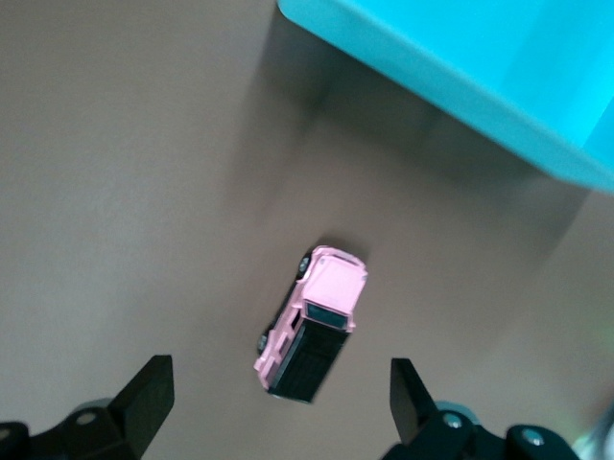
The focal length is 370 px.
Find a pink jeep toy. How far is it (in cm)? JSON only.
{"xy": [299, 345], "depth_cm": 29.3}
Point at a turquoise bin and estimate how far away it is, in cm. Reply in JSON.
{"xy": [521, 69], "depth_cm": 31.6}
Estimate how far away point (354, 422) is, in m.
0.391
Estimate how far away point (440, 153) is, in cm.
32.2
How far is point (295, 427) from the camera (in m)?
0.377
